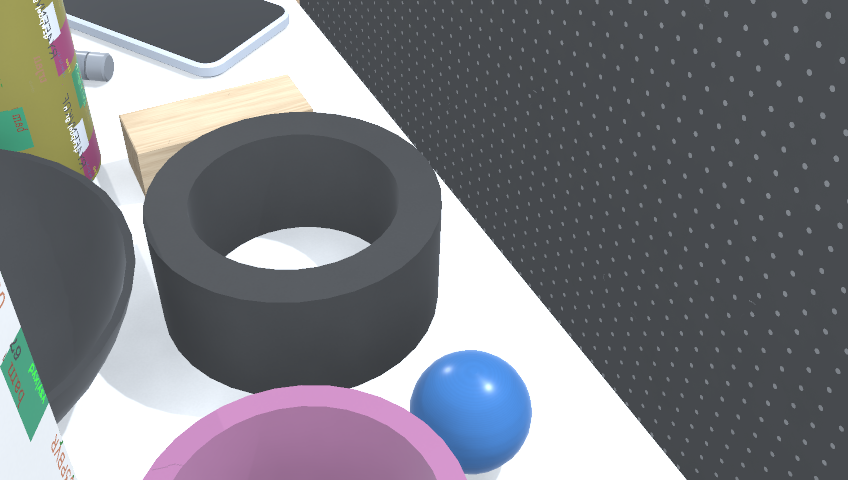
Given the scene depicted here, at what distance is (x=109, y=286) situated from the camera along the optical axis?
34.4 cm

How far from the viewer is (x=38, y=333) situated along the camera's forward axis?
361mm

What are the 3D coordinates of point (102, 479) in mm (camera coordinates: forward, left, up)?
(322, 105, -78)

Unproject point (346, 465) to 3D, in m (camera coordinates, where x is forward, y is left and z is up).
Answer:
(0.304, 0.024, -0.069)

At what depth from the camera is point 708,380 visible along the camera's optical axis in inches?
31.83

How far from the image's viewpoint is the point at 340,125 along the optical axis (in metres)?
0.39

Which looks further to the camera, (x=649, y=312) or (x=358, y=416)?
(x=649, y=312)

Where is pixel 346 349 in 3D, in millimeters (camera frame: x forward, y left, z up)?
(338, 27, -38)

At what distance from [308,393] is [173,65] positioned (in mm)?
269

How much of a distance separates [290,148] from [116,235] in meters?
0.08

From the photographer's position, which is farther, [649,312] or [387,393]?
[649,312]

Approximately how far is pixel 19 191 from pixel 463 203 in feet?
2.67

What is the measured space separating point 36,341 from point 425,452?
166 mm

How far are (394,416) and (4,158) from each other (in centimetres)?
18.7

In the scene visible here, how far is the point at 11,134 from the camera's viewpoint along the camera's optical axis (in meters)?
0.38

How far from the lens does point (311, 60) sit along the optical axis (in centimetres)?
51.3

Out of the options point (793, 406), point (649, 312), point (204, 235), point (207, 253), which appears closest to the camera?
point (207, 253)

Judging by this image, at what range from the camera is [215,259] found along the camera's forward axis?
331 millimetres

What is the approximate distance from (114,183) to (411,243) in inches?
6.52

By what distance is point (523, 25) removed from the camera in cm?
91.2

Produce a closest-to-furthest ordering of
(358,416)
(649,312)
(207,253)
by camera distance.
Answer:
(358,416) → (207,253) → (649,312)

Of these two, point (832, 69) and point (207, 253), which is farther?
point (832, 69)

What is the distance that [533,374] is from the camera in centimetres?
35.9
